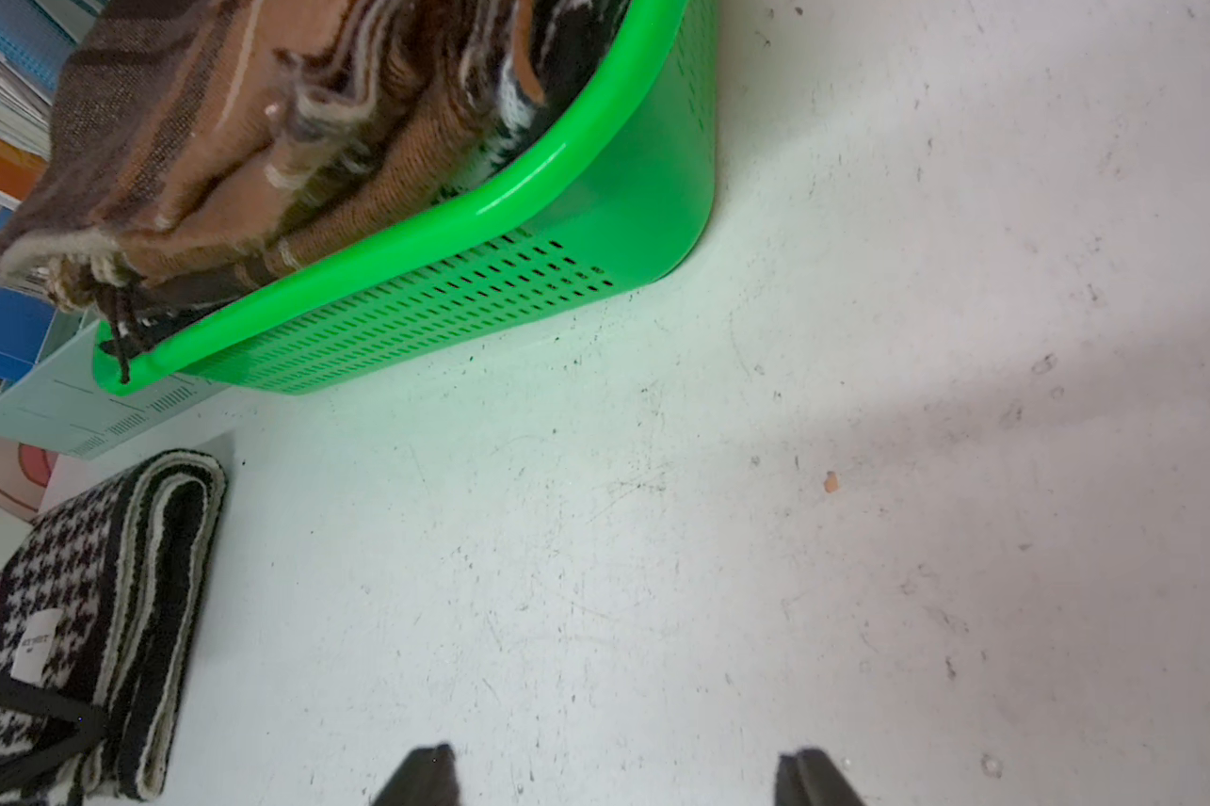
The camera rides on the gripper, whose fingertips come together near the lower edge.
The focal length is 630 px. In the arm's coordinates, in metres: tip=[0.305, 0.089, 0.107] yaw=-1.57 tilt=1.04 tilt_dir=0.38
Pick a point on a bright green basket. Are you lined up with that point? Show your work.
Bright green basket: at (592, 217)
Where the gripper would land if lowered vertically: (830, 778)
Gap right in the image ≈ -0.036 m
Gap up in the image ≈ 0.149 m
Image right, in the arm's axes = (cos(yaw), sin(yaw)) = (cos(-1.57), sin(-1.57)) = (0.001, -1.000)
Image up, in the arm's axes = (-sin(yaw), cos(yaw)) = (1.000, 0.001)
Move = gap right · image right + gap up · image up = -0.036 · (0.001, -1.000) + 0.149 · (1.000, 0.001) = (0.149, 0.036) m
Goal = tip + move = (0.305, 0.089) + (0.149, 0.036) = (0.454, 0.125) m
Length of the move = √(0.149² + 0.036²) = 0.153 m
Lined up (within 0.02 m)? 0.153 ≥ 0.02, so no
